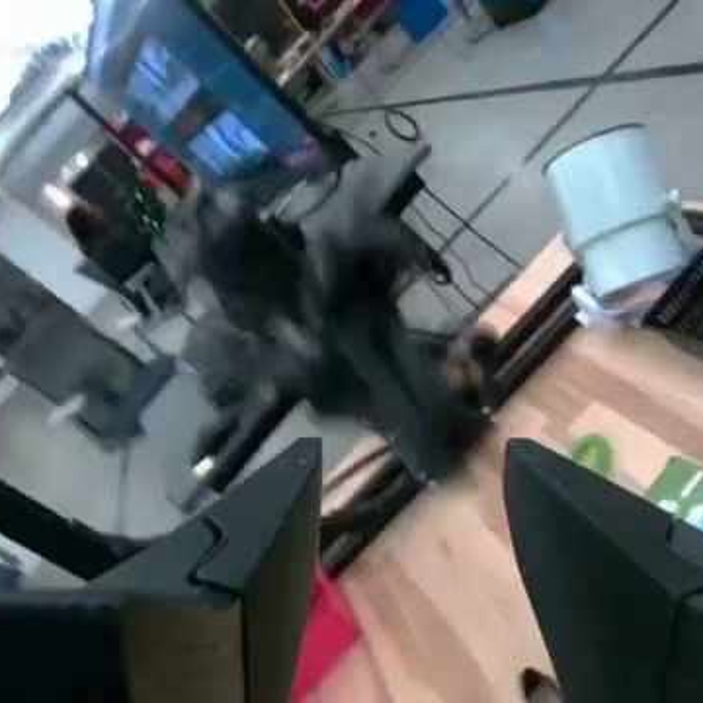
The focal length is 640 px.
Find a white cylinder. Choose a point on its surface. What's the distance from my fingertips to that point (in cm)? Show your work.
Where the fingertips would meet: at (414, 462), depth ≈ 10.9 cm
White cylinder: at (623, 241), depth ≈ 62.3 cm
Forward = object depth - fingertip depth = 62.3 - 10.9 = 51.4 cm
Right of the fingertips ≈ 25.6 cm
Down from the fingertips ≈ -13.0 cm
Total distance = sqrt(forward^2 + right^2 + down^2) = sqrt(51.4^2 + 25.6^2 + (-13.0)^2) = 58.9 cm
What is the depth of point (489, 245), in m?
2.846
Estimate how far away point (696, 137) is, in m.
2.292
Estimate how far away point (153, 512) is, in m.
3.476
